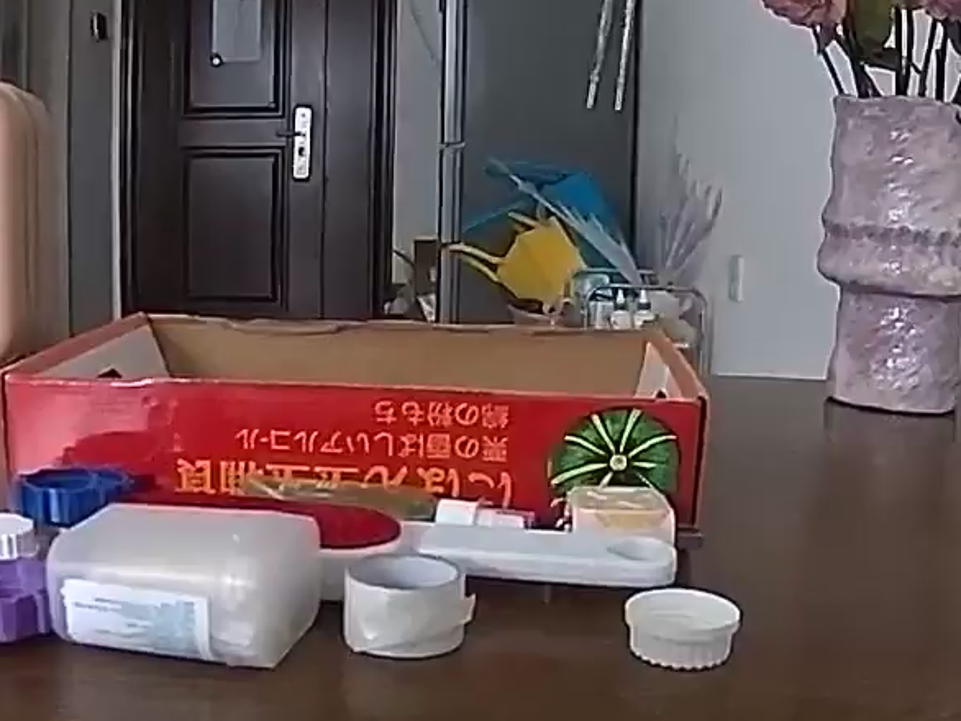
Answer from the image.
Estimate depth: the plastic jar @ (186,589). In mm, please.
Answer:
407 millimeters
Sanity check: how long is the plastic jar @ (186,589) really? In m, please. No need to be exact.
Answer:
0.10 meters
